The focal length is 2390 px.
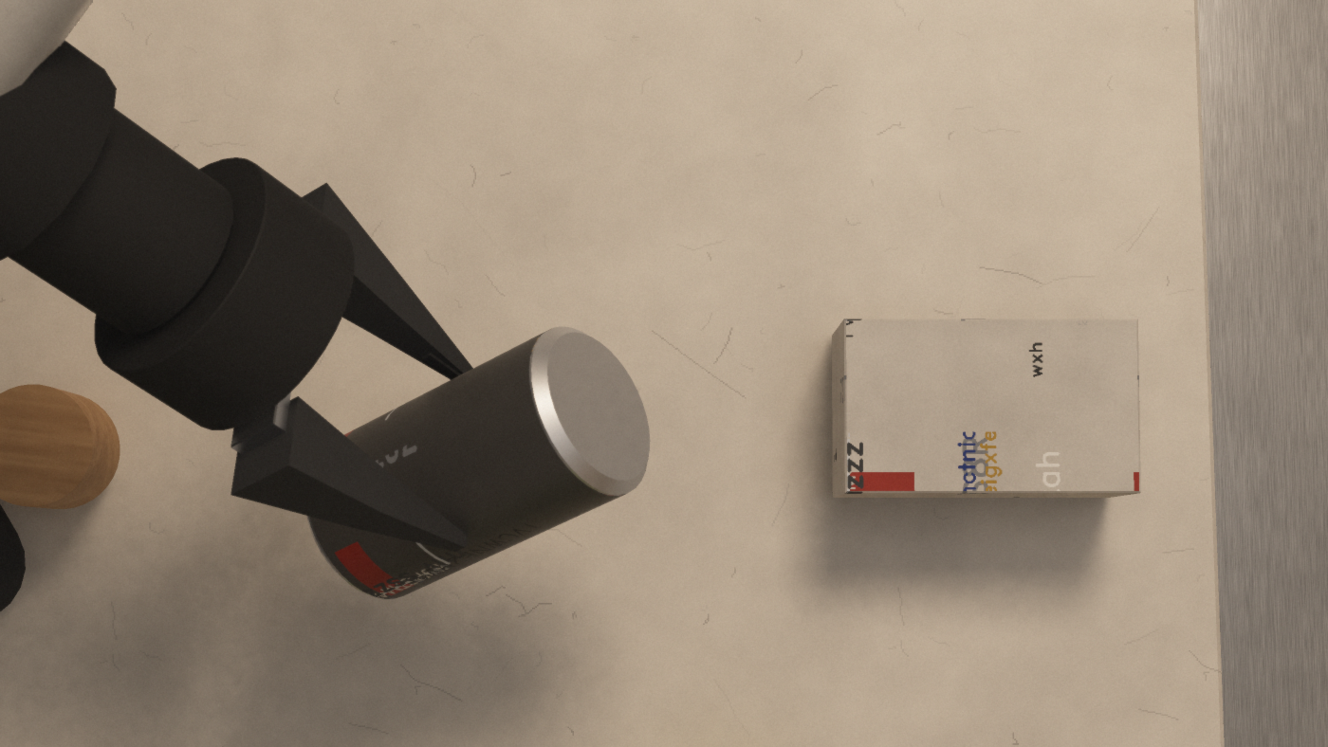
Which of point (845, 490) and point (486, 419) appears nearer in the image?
point (486, 419)

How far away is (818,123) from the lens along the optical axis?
104.9cm

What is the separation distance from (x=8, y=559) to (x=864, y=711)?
0.374 meters

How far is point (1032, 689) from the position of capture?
103.0 cm

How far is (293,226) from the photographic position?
79.3 cm

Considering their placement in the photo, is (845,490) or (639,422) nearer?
(639,422)

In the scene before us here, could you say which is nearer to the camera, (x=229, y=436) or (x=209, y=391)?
(x=209, y=391)

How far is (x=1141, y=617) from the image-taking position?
103.2 centimetres

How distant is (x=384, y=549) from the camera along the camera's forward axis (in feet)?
2.905

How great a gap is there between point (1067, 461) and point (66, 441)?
1.350 ft

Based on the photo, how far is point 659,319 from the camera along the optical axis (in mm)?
1043

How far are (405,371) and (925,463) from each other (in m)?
0.234

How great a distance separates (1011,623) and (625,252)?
23.3cm

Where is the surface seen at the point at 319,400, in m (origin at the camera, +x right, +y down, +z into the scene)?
(-0.150, 0.012, 1.040)

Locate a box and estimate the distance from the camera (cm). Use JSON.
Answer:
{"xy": [986, 408], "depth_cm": 96.6}

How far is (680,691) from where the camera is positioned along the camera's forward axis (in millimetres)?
1030

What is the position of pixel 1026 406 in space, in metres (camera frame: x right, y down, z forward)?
(0.147, 0.013, 0.966)

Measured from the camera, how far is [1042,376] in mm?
967
